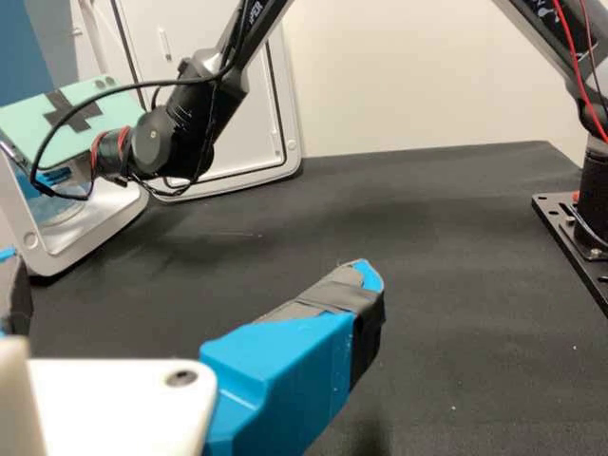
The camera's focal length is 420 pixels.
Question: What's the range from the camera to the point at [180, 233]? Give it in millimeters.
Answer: 596

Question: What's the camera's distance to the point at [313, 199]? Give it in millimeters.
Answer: 644

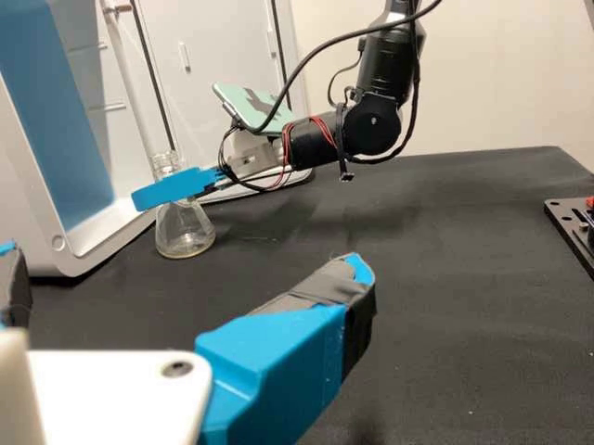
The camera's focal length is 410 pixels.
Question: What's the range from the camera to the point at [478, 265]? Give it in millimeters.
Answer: 424

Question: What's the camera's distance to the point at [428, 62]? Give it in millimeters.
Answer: 749

